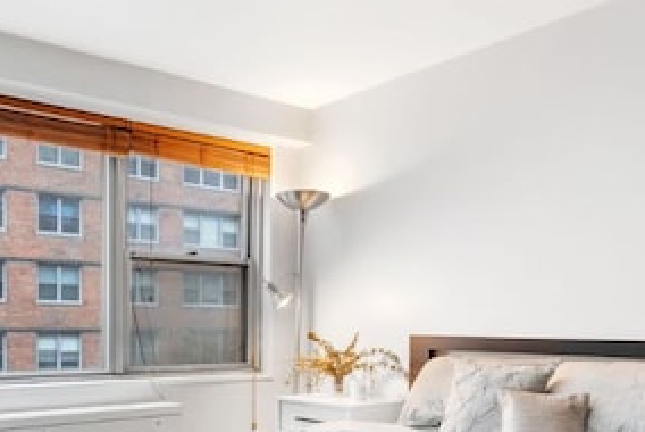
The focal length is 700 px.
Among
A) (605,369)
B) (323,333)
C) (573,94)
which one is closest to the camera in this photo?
(605,369)

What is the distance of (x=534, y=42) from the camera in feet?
12.2

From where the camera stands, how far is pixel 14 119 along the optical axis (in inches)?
136

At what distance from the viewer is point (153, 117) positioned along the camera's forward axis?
3.95m

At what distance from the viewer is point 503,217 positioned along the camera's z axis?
374 centimetres

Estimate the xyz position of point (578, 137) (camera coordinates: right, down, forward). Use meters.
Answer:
(1.11, -0.33, 3.53)

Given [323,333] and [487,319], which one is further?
[323,333]

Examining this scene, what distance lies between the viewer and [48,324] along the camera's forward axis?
3.55m

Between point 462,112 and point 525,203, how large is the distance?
618mm

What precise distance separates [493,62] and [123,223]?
212 centimetres

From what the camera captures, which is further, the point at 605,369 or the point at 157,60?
the point at 157,60

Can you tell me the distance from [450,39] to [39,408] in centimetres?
279

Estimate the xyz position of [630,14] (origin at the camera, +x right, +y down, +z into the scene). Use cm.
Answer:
(126, -83, 344)

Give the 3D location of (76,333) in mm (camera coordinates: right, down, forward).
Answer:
(-1376, 647, 3674)

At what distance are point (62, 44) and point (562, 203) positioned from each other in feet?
8.29

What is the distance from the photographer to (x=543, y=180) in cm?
362

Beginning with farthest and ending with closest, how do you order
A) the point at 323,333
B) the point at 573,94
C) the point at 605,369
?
the point at 323,333, the point at 573,94, the point at 605,369

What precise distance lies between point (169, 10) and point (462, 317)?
2115 millimetres

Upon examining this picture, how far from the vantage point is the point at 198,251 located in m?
4.36

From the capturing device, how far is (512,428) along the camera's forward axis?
9.19 ft

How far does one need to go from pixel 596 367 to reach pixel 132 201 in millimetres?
2501

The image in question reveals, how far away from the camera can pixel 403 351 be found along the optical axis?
13.2 ft
